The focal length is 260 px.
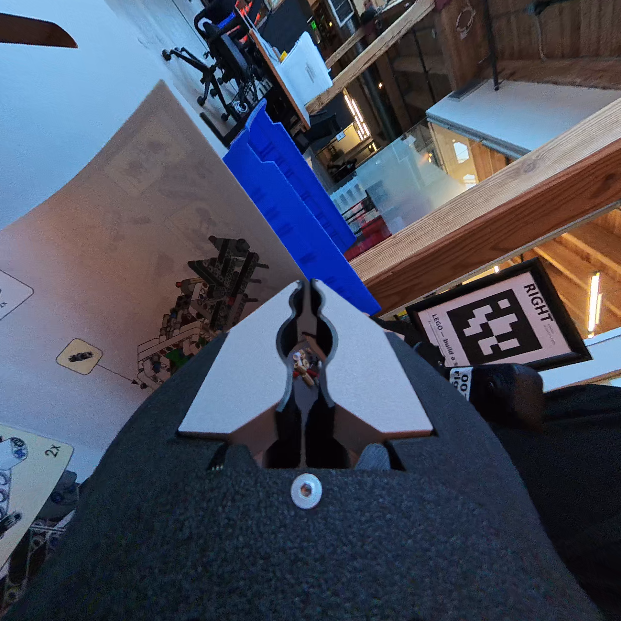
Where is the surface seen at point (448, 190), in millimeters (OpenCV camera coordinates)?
(1757, -1527, 3319)

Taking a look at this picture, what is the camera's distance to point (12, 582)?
0.08 meters

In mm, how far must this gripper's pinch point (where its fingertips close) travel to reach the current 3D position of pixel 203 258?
69

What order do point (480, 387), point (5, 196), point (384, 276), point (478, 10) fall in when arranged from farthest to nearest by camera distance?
point (478, 10) > point (384, 276) > point (480, 387) > point (5, 196)

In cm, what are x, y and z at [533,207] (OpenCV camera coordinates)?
(59.3, -27.4, 69.2)

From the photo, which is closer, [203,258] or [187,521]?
[187,521]

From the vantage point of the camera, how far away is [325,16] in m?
4.77

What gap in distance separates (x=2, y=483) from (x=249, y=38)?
329.0cm

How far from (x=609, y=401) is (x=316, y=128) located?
3.20m

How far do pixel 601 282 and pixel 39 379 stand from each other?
19.036ft

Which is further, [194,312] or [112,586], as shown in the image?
[194,312]

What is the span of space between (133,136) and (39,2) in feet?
0.92

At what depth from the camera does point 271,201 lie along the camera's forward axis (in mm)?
275

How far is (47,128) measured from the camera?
182 millimetres

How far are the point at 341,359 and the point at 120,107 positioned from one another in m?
0.34

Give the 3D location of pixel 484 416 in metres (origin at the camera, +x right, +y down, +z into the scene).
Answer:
(0.138, 0.083, 0.206)

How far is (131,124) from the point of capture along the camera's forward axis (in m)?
0.11

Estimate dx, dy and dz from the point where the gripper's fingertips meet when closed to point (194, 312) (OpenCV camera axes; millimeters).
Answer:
(-82, 16, 31)

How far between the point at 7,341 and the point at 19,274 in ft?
0.12

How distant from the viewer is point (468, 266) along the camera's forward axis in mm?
810

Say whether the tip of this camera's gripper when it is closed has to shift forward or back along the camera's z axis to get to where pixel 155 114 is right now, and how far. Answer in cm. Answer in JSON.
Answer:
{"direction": "back", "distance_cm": 4.5}

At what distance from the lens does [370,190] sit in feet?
14.27

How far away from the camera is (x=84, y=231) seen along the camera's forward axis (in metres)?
0.16

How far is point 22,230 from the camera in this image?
140mm

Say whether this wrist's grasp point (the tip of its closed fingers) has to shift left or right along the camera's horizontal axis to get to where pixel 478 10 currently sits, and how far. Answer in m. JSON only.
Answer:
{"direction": "right", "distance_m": 2.360}

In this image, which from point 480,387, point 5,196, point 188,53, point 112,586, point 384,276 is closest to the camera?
point 112,586

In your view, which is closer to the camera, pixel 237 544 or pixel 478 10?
pixel 237 544
